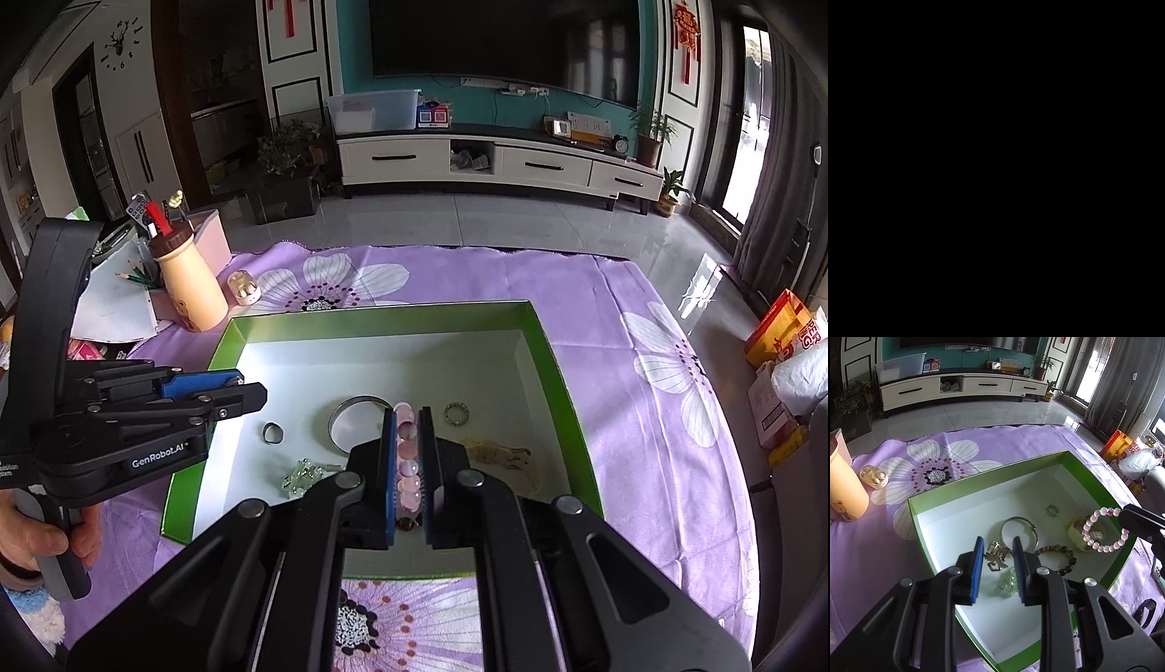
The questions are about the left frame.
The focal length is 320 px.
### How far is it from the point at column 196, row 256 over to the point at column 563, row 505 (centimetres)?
42.1

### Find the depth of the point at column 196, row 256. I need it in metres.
0.322

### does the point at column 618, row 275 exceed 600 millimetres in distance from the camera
No

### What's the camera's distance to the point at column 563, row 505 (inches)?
2.6

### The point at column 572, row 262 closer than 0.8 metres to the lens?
Yes

